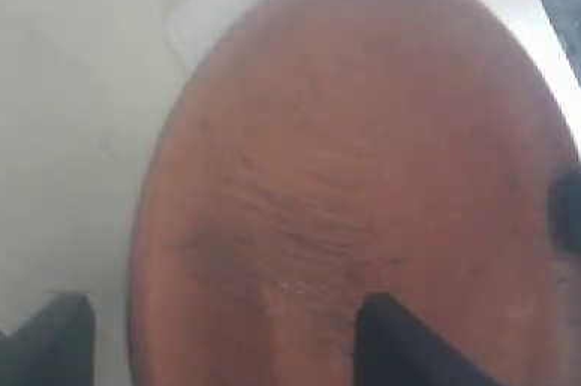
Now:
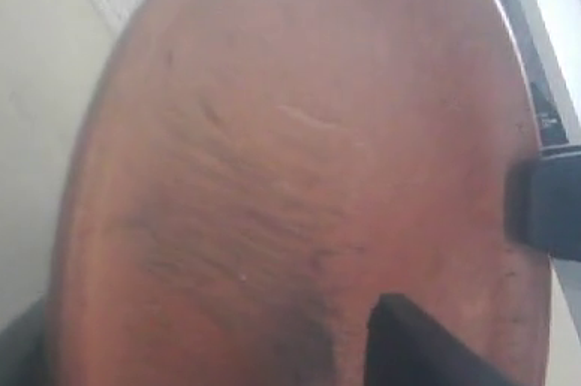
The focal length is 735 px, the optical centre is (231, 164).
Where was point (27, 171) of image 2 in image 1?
[117, 209]
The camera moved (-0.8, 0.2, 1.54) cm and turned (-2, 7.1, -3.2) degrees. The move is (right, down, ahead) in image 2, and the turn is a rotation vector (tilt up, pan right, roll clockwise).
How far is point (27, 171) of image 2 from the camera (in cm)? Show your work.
Match in image 1: (117, 209)
Lens distortion: small
With the camera's turn undone = (117, 209) rotated by (2, -7.1, 3.2) degrees = (20, 175)
Parallax in x = 20 - 27 = -7 px, too small to triangulate
Estimated depth: about 31.9 cm
